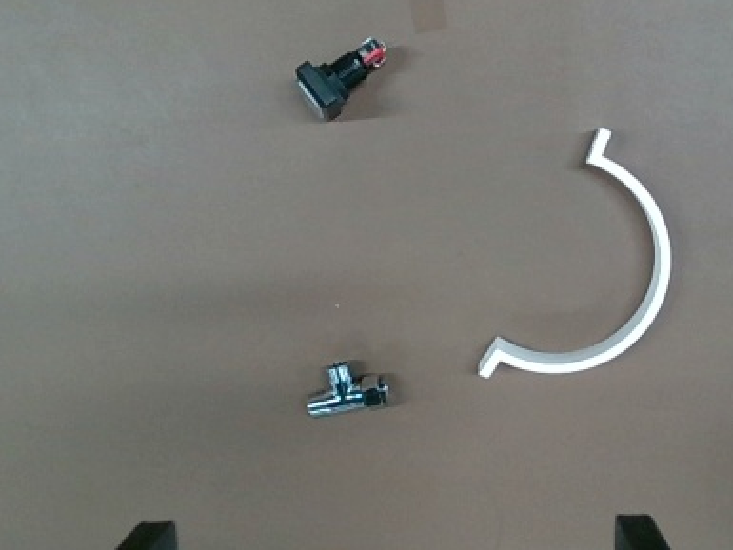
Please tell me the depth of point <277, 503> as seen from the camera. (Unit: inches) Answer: Maybe 23.4 in.
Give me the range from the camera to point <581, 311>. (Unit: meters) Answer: 0.524 m from the camera.
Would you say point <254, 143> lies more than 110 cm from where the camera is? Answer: no
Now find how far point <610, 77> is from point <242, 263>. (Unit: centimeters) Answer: About 30.0 cm apart.
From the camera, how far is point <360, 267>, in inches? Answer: I'd say 21.7 in.
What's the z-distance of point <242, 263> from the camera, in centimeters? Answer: About 56.7 cm from the camera.
